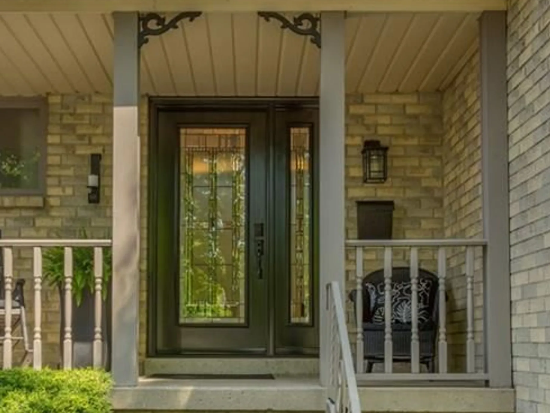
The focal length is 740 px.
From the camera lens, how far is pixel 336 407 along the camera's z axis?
147 inches

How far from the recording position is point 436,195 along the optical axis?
20.0ft

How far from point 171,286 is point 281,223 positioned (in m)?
1.02

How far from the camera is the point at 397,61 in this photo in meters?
5.50

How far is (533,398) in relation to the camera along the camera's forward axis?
13.1 ft

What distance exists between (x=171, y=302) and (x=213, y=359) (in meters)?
0.61

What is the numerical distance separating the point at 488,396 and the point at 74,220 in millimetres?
3398

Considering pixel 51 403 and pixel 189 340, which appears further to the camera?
pixel 189 340

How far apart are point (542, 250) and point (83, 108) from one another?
376cm

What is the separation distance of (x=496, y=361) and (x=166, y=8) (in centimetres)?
274

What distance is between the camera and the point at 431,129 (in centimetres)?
618

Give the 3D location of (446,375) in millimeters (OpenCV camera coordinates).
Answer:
(969, 967, 4269)

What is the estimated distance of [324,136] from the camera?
435 cm

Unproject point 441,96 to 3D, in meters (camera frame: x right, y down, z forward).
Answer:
(1.31, -0.86, 6.19)

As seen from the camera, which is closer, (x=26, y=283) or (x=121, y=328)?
(x=121, y=328)

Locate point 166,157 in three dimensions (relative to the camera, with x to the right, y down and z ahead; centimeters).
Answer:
(-89, -40, 603)

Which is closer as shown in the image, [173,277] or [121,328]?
[121,328]

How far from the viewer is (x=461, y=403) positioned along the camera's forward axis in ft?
13.6

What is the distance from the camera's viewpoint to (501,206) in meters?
4.40

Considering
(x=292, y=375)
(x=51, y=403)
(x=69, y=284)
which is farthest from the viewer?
(x=292, y=375)

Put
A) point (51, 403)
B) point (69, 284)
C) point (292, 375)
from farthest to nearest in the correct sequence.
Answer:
1. point (292, 375)
2. point (69, 284)
3. point (51, 403)

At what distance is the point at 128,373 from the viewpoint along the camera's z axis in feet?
13.4

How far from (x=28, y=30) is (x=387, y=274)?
8.87 feet
